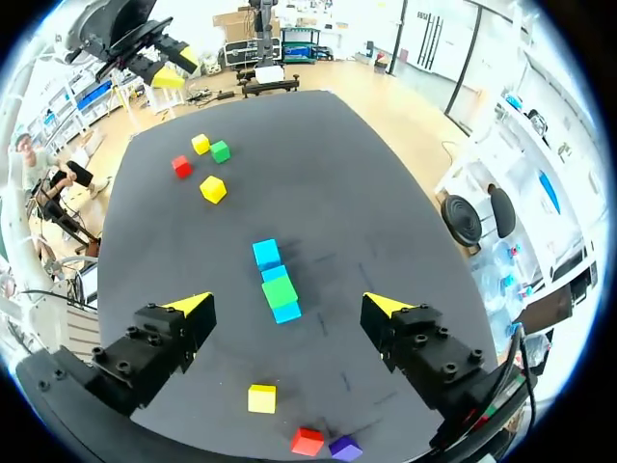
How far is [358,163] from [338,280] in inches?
9.57

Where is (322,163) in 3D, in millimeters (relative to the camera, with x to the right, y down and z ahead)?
(54, -119, 385)

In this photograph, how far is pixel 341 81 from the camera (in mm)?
2360

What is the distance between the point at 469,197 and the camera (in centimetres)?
102.3

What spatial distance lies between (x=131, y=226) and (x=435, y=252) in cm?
56.3

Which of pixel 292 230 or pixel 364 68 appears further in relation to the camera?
pixel 364 68

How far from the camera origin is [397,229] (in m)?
0.316

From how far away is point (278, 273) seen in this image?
0.245 metres

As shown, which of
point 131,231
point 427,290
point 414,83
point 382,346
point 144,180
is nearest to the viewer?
point 382,346

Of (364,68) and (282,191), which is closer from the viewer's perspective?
(282,191)

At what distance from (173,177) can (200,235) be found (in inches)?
6.61

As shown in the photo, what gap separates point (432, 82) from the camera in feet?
7.040

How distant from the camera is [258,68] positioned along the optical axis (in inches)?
70.39

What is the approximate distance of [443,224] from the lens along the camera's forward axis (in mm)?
323

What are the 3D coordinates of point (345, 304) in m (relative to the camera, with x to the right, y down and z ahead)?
(0.069, 0.108, 0.255)

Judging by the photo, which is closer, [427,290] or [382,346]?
[382,346]

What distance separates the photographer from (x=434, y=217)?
0.330m

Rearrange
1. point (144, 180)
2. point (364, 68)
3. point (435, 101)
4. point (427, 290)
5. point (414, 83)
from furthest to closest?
1. point (364, 68)
2. point (414, 83)
3. point (435, 101)
4. point (144, 180)
5. point (427, 290)

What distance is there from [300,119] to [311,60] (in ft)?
11.446

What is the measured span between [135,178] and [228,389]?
46.4 cm

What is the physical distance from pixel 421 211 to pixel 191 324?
395 mm

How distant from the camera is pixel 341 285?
0.268 meters

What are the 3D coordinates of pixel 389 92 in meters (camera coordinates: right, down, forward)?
(1.424, -1.982, 2.335)
